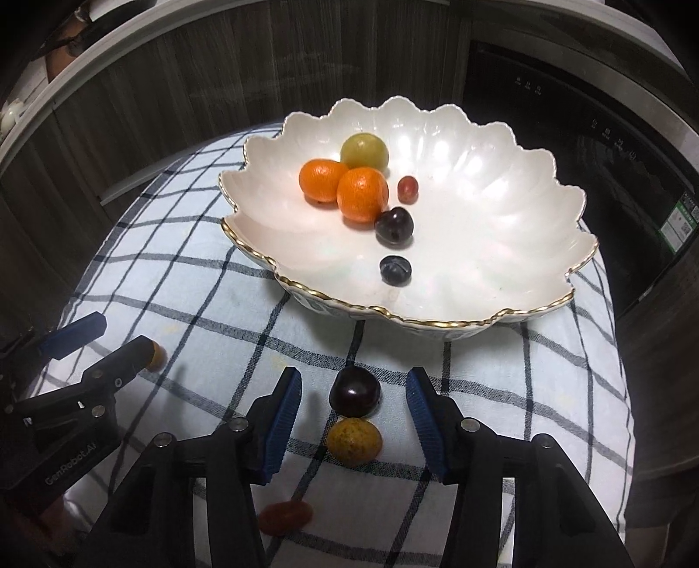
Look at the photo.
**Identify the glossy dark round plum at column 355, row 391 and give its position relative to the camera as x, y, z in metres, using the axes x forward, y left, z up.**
(0.131, -0.001, -0.045)

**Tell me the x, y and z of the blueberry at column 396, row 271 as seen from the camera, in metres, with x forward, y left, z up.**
(0.173, -0.028, 0.020)

